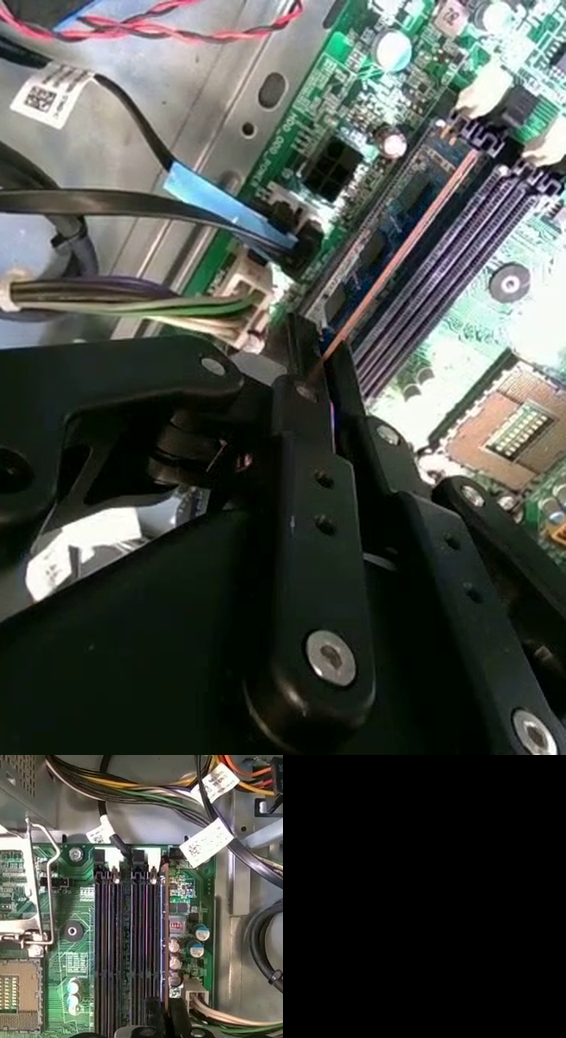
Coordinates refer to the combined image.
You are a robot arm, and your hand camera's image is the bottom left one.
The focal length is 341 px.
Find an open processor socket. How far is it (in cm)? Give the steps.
Pixel: (8, 994)
Edges: (6, 961), (6, 1030)
Size in pixels = 1030 - 961 = 69 px
Actual size: about 4.0 cm
Depth = focal length * actual size / size in pixels = 341 * 4.0 / 69 = 19.8 cm
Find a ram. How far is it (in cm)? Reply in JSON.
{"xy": [164, 935], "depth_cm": 18.6}
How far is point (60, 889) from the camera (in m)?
0.190
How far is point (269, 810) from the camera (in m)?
0.182
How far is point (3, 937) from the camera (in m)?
0.188
